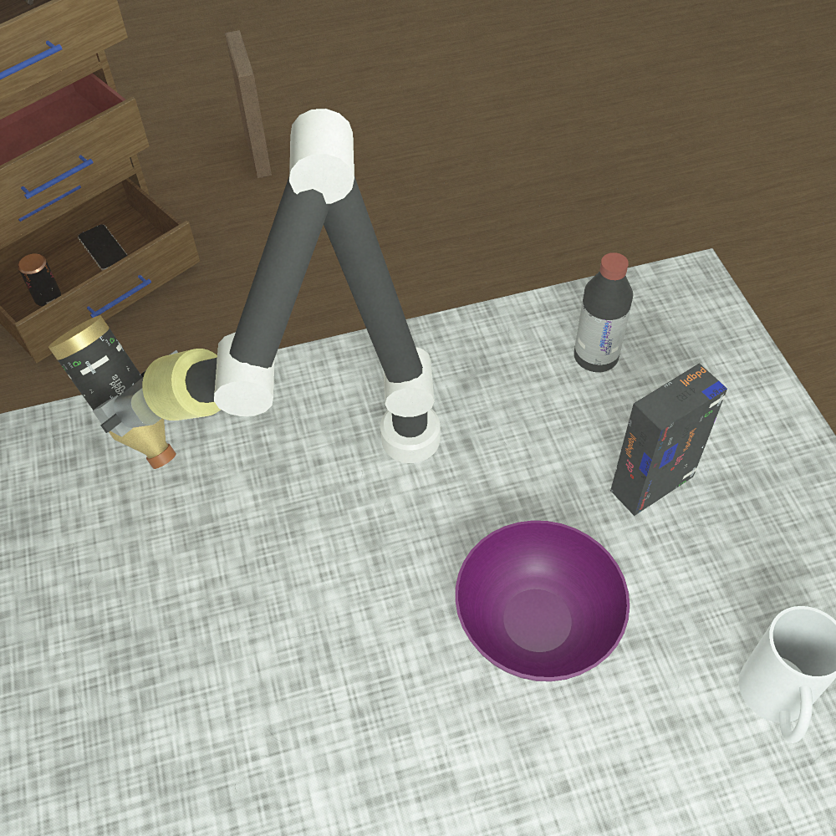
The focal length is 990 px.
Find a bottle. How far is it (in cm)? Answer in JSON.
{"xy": [108, 380], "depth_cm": 102.8}
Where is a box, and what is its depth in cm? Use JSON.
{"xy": [666, 438], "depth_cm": 98.8}
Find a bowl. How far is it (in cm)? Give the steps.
Location: (542, 600)
Endpoints: (481, 540), (602, 661)
Apparent span = √((602 − 481)² + (661 − 540)²) = 171 px
Actual span ≈ 16.9 cm
Depth = focal length × actual span / apparent span = 990 × 16.9 / 171 = 97.8 cm
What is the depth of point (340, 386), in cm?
121.3
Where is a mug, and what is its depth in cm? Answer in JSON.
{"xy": [783, 685], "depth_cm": 89.9}
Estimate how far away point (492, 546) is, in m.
1.030
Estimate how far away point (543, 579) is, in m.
1.049
